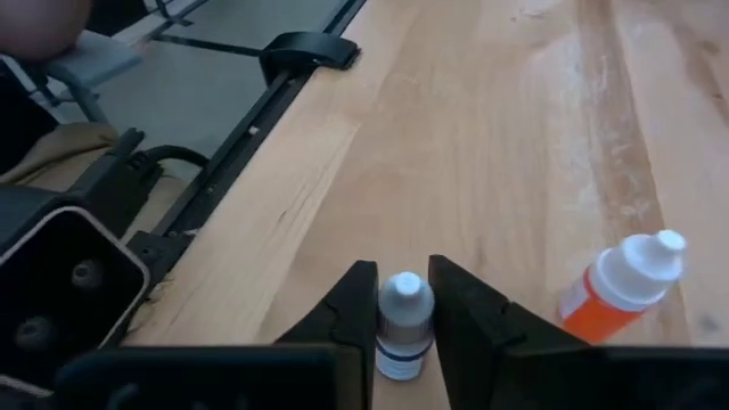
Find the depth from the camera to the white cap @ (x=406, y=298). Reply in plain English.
That's 8.7 centimeters.
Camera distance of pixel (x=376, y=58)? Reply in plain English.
About 23.6 centimeters from the camera.
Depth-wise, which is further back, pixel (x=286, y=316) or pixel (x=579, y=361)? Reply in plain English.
Pixel (x=286, y=316) is more distant.
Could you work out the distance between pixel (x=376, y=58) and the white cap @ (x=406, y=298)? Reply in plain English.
That's roughly 18.9 centimeters.
